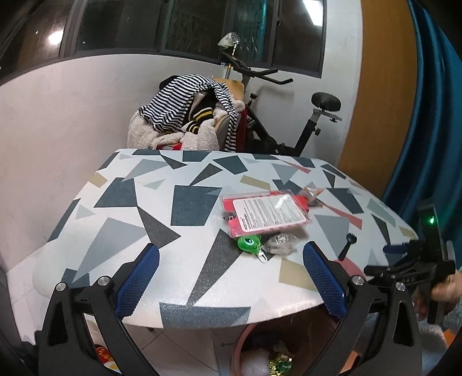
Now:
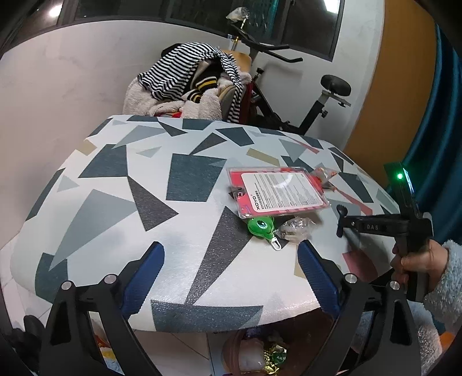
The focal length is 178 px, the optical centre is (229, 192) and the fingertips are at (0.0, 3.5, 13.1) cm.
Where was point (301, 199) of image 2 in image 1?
[285, 218]
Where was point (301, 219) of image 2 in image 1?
[284, 235]
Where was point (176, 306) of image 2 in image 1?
[179, 307]
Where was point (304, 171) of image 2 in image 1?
[290, 192]
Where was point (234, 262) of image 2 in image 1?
[227, 273]
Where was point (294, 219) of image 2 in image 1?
[277, 235]
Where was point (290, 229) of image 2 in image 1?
[274, 244]
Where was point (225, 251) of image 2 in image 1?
[219, 264]
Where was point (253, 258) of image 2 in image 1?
[242, 269]
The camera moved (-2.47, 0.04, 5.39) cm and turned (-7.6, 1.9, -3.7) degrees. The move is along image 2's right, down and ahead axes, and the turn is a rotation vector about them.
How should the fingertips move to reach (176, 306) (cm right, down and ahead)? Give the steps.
Same point in image 1: (179, 307)
Lens distortion: too large to triangulate
Depth ≈ 14.9 cm
Right of the camera ≈ -5.4 cm
Down from the camera ≈ 11.7 cm
Offset = (right, down, depth) - fingertips = (-5.4, 11.7, 14.9) - (0.0, 3.5, 13.1) = (-5.4, 8.2, 1.8) cm
Is that point where the fingertips would close? no
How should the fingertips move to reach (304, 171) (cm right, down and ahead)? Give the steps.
Same point in image 1: (290, 192)
Lens distortion: too large to triangulate
Depth ≈ 33.3 cm
Right of the camera ≈ 15.0 cm
Down from the camera ≈ -4.2 cm
Offset = (right, down, depth) - fingertips = (15.0, -4.2, 33.3) - (0.0, 3.5, 13.1) = (15.0, -7.7, 20.2) cm
Is that point where the fingertips would close? no
